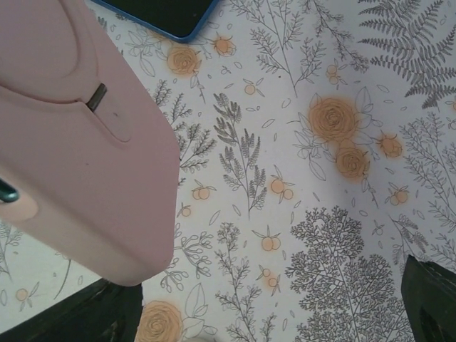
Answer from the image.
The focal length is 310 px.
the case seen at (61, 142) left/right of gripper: Left
